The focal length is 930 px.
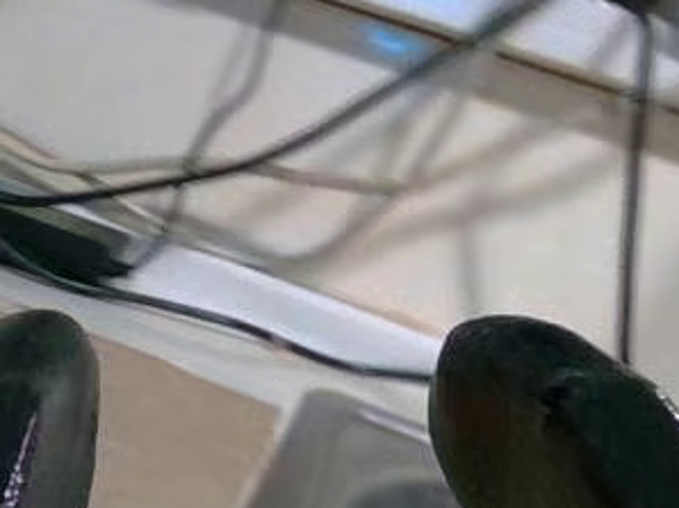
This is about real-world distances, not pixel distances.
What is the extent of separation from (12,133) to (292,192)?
182 millimetres

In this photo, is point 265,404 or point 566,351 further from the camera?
point 265,404

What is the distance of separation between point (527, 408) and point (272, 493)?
276 mm

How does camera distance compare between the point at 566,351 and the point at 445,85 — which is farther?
the point at 445,85

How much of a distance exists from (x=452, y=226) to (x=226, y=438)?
0.222 meters

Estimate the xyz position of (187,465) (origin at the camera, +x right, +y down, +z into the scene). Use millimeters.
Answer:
(-57, 80, 337)

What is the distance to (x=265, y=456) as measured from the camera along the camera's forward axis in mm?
377

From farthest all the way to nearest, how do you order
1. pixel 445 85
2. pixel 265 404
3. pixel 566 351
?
pixel 445 85, pixel 265 404, pixel 566 351

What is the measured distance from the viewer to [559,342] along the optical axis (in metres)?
0.087

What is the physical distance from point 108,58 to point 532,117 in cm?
25.4

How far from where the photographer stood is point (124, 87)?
0.553 m

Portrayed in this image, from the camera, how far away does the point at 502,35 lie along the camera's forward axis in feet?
1.661

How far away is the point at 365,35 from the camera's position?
536mm

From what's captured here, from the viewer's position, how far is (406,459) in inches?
17.37

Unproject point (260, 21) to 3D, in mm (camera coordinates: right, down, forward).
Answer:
(-48, -138, 544)

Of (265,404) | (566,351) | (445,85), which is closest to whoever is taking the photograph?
(566,351)

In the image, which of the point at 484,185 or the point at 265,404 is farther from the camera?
the point at 484,185

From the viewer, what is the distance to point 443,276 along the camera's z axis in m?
0.553

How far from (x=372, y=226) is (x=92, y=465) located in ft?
1.501

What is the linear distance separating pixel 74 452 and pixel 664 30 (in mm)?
471

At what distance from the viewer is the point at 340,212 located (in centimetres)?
55.1

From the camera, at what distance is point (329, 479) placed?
14.92 inches

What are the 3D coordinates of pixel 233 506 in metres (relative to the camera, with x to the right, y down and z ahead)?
(-0.038, 0.089, 0.318)
